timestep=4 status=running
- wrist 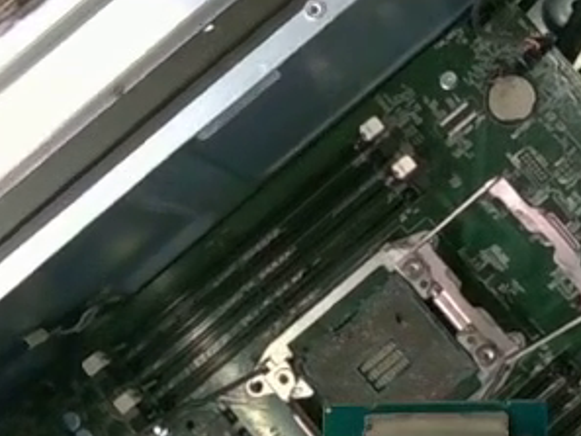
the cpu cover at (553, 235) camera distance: 31.5 cm
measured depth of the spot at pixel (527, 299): 31.7 cm
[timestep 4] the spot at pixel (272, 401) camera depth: 33.0 cm
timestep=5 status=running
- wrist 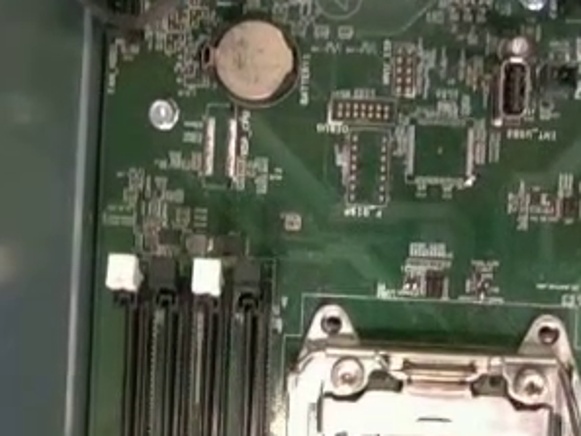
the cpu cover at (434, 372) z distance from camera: 19.3 cm
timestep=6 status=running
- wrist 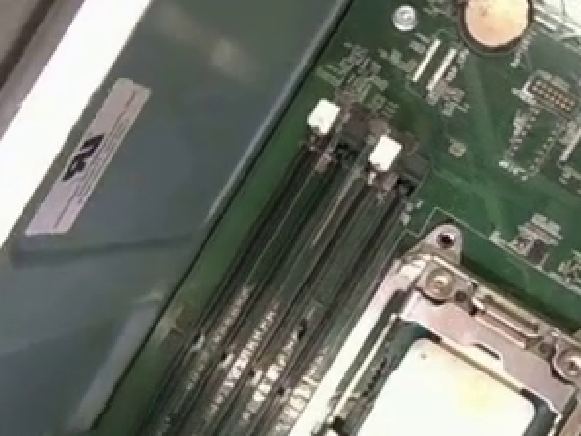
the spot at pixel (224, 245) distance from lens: 24.5 cm
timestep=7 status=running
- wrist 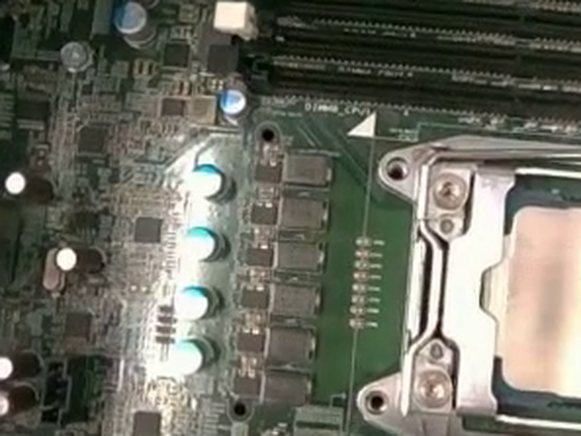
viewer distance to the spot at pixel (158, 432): 18.9 cm
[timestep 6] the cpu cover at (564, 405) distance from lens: 22.4 cm
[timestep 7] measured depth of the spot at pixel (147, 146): 19.5 cm
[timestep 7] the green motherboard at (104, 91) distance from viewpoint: 19.7 cm
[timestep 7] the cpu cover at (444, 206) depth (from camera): 18.1 cm
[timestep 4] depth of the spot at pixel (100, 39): 37.6 cm
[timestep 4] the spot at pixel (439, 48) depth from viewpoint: 32.8 cm
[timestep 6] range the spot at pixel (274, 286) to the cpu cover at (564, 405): 9.4 cm
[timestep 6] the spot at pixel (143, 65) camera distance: 13.2 cm
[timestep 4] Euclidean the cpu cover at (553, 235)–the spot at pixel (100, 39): 22.6 cm
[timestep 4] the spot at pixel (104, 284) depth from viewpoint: 31.9 cm
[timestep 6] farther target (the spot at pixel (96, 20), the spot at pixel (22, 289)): the spot at pixel (22, 289)
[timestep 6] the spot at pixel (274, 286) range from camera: 24.1 cm
